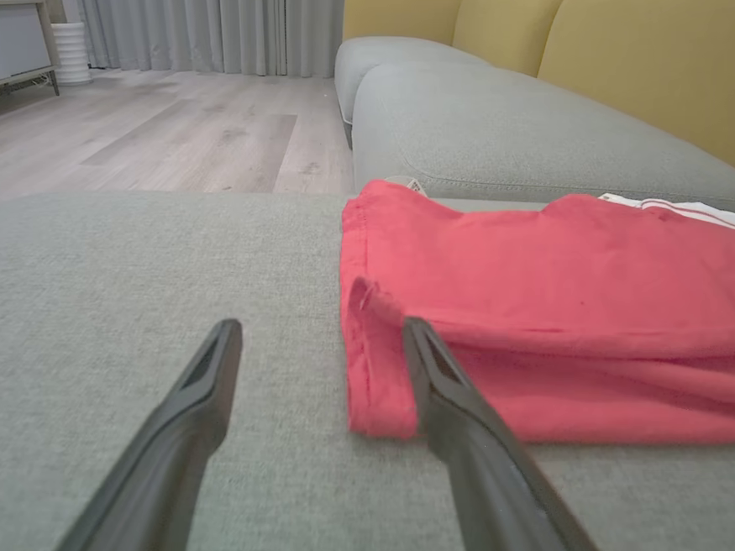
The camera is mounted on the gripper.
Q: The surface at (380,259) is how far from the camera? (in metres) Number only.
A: 0.246
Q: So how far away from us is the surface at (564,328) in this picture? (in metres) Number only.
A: 0.174
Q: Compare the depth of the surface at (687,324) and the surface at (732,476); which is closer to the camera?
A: surface at (732,476)
